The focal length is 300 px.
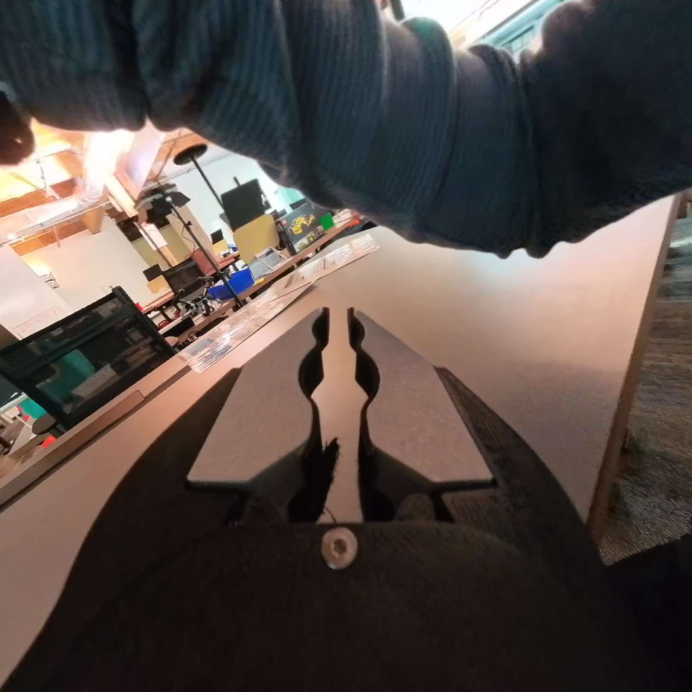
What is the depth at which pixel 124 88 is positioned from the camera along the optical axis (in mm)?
100

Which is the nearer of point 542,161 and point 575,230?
point 542,161

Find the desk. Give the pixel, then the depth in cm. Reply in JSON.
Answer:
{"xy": [490, 332], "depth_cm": 25.2}

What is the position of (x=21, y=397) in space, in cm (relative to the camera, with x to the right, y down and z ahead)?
(-149.7, 23.7, 138.5)

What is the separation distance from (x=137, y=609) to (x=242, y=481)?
0.078ft

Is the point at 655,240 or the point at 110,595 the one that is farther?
the point at 655,240

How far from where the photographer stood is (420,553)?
5.0 centimetres

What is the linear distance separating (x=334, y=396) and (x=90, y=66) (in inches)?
9.42

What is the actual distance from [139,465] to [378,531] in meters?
0.053

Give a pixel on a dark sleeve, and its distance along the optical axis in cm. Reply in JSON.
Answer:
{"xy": [372, 117], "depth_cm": 12.8}

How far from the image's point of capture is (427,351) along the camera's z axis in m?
0.270

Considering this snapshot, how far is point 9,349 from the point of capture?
958 millimetres

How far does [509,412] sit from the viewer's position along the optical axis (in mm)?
183

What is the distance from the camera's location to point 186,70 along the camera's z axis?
0.101 metres

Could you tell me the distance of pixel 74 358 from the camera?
3.559ft

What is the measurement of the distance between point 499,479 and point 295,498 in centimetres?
16.6

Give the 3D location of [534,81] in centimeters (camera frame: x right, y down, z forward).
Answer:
(9.9, -13.9, 15.9)

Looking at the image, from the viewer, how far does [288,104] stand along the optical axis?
4.50 inches

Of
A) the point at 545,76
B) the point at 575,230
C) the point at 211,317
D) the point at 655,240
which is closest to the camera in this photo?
the point at 545,76
